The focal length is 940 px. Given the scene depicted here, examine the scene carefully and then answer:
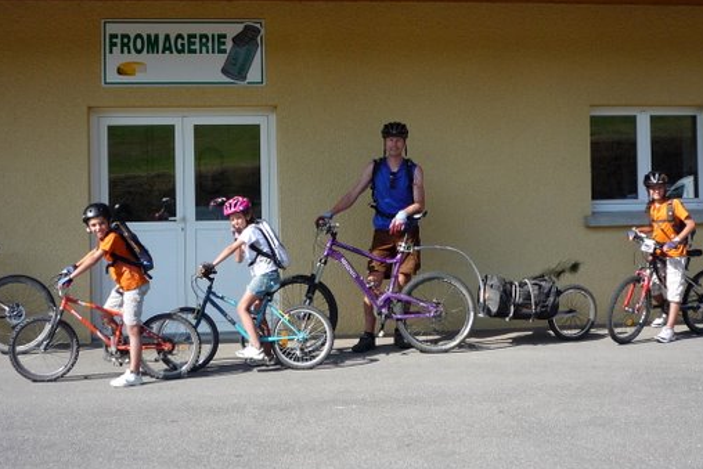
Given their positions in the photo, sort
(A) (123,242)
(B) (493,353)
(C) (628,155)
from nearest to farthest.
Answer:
(A) (123,242) < (B) (493,353) < (C) (628,155)

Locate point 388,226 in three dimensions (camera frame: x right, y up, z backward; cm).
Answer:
(33, 8, -845)

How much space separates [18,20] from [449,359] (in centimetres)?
499

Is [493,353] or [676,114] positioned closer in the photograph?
[493,353]

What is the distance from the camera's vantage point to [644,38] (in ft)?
31.1

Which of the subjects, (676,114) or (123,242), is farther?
(676,114)

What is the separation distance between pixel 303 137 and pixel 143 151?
155 centimetres

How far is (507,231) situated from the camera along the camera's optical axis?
9.34m

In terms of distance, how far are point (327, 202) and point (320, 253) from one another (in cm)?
50

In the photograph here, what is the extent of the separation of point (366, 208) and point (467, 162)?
1100 millimetres

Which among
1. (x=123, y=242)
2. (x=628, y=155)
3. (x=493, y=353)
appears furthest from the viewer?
(x=628, y=155)

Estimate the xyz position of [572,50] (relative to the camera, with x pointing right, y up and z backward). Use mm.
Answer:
(2208, 1840, -9371)

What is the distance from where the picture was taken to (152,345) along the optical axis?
7.12m

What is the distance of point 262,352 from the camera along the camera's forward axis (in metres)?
7.46

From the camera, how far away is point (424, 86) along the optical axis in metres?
9.16

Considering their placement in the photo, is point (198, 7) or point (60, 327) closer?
point (60, 327)

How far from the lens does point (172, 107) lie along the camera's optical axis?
8.95 meters

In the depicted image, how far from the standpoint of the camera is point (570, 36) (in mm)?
9372

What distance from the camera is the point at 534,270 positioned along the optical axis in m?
9.39

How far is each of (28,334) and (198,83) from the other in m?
3.00

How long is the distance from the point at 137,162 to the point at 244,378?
283cm

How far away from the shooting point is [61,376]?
7.17 m

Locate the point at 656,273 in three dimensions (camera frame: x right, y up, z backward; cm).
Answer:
(276, -35, -859)
